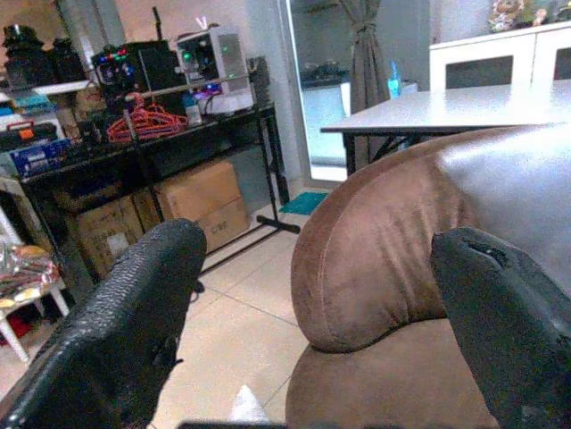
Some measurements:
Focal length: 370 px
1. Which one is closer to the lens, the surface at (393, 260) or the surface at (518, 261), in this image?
Going with the surface at (518, 261).
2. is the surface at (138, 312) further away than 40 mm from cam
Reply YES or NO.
YES
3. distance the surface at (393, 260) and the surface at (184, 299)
Roughly 676 mm.
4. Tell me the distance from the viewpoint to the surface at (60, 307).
Roughly 1530 mm from the viewpoint.
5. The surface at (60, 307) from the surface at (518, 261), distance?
Somewhere around 1812 mm.
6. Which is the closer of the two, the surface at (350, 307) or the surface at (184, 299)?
The surface at (184, 299) is in front.
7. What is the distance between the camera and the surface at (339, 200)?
I'd estimate 736 mm.
